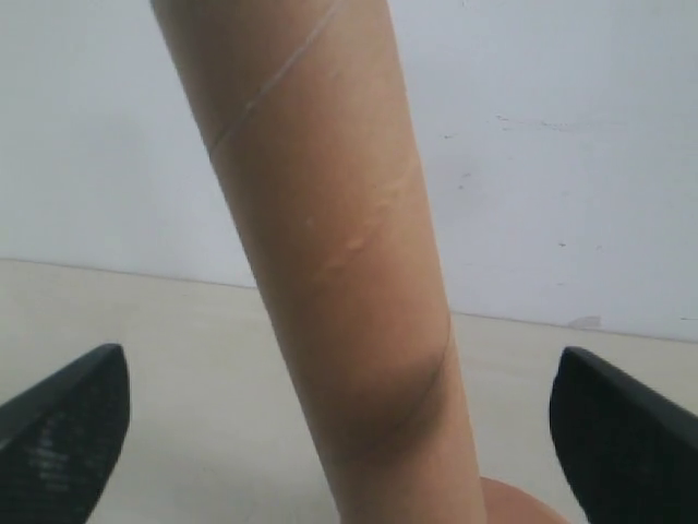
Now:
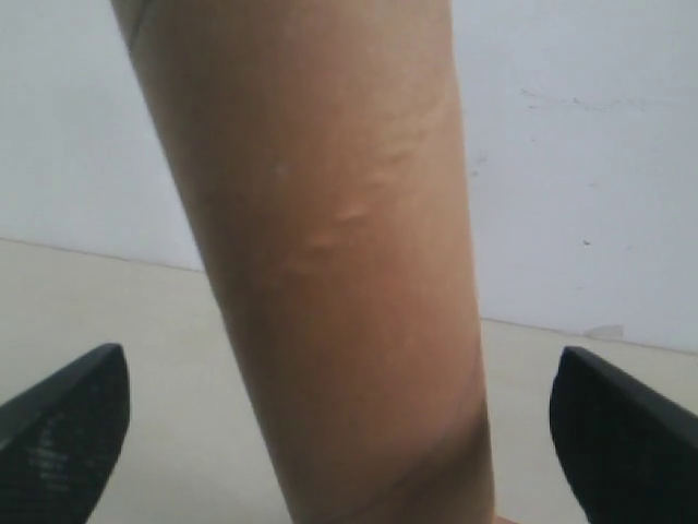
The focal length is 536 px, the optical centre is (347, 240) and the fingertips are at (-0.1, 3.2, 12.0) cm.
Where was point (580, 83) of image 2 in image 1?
[546, 108]
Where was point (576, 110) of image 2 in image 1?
[545, 131]
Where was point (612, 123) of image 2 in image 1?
[576, 141]
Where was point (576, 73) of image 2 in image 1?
[541, 99]
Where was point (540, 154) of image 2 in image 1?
[515, 168]
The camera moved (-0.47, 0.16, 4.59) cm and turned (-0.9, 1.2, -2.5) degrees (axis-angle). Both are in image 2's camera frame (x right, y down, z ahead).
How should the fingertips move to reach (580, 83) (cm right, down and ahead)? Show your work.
In image 1: (546, 108)
Lens distortion: small
Corrected for the turn = (546, 108) rotated by (0.9, -1.2, 2.5) degrees = (540, 109)
Shift in x = 540 - 580 = -40 px
Pixels from centre = 540 - 347 = 193 px
Depth = (focal length * move right - pixels from centre * move ahead) / shift = (536 * (-0.47) - 193 * 4.59) / (-40) = (-251.92 - 885.87) / (-40) = -1137.79 / (-40) = 28.4 cm
Right of the camera = (x - centre x) * depth / focal length = (580 - 347) * 28.4 / 536 = 12.3 cm
Down from the camera = (y - centre y) * depth / focal length = (83 - 240) * 28.4 / 536 = -8.3 cm
Offset = (right, down, depth) - fingertips = (12.3, -8.3, 28.4) - (-0.1, 3.2, 12.0) = (12.4, -11.5, 16.4) cm
Would the fingertips close on that exact spot? no
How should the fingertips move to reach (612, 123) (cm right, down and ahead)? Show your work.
In image 1: (576, 141)
Lens distortion: small
Corrected for the turn = (576, 141) rotated by (0.9, -1.2, 2.5) degrees = (568, 143)
Shift in x = 568 - 612 = -44 px
Pixels from centre = 568 - 347 = 221 px
Depth = (focal length * move right - pixels from centre * move ahead) / shift = (536 * (-0.47) - 221 * 4.59) / (-44) = (-251.92 - 1014.39) / (-44) = -1266.31 / (-44) = 28.8 cm
Right of the camera = (x - centre x) * depth / focal length = (612 - 347) * 28.8 / 536 = 14.2 cm
Down from the camera = (y - centre y) * depth / focal length = (123 - 240) * 28.8 / 536 = -6.3 cm
Offset = (right, down, depth) - fingertips = (14.2, -6.3, 28.8) - (-0.1, 3.2, 12.0) = (14.3, -9.5, 16.8) cm
Would the fingertips close on that exact spot? no
